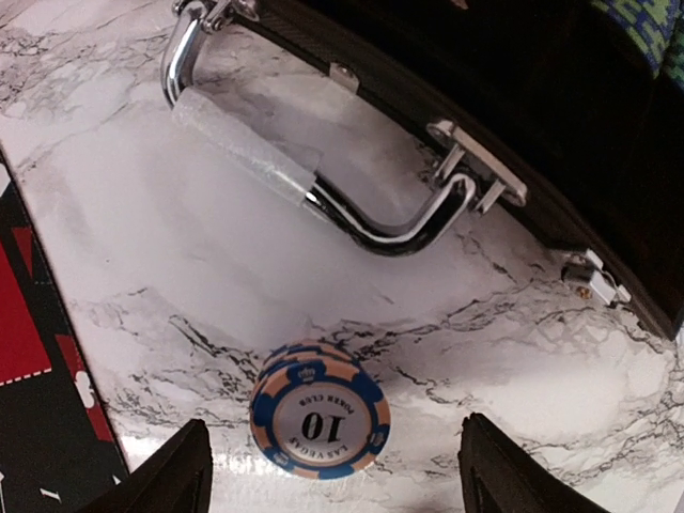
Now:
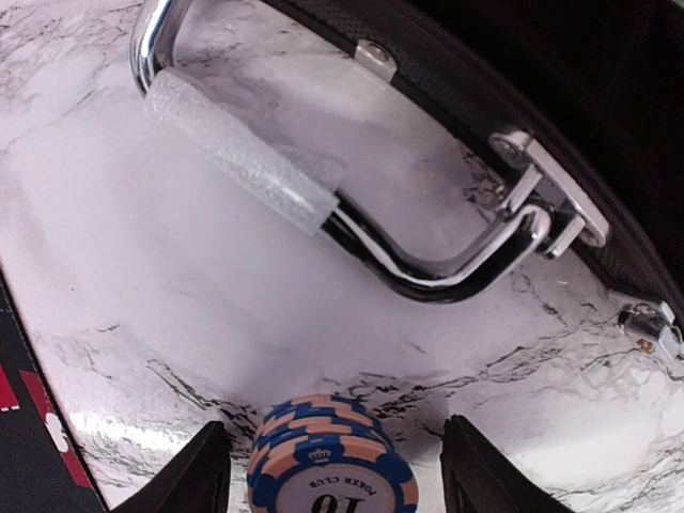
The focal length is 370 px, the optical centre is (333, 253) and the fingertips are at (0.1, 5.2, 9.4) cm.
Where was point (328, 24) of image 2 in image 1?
[308, 51]
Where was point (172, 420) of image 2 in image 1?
[188, 368]
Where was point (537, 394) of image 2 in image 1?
[496, 344]
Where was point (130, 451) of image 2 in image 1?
[150, 401]
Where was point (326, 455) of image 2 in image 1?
[311, 374]
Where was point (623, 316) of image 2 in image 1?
[564, 271]
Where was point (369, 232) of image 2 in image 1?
[340, 202]
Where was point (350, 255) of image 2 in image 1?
[327, 221]
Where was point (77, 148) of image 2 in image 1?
[114, 148]
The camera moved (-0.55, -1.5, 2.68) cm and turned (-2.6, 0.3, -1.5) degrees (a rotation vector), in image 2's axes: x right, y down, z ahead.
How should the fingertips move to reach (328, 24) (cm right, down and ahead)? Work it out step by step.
Same point in image 1: (308, 51)
Lens distortion: too large to triangulate
Depth: about 7.6 cm
Right of the camera: about -0.1 cm
Down from the camera: about -5.5 cm
From the fingertips = (right, down, depth) - fingertips = (-0.1, -5.5, 7.6) - (0.1, 5.2, 9.4) = (-0.2, -10.7, -1.8) cm
Would closing now pinch that exact spot? no
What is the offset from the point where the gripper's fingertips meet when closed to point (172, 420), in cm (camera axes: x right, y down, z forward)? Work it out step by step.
Same point in image 1: (188, 368)
Lens distortion: too large to triangulate
Depth: about 9.4 cm
Right of the camera: about -4.7 cm
Down from the camera: about 4.9 cm
From the fingertips = (right, down, depth) - fingertips = (-4.7, 4.9, 9.4) - (0.1, 5.2, 9.4) = (-4.8, -0.3, 0.0) cm
Would closing now pinch that exact spot? maybe
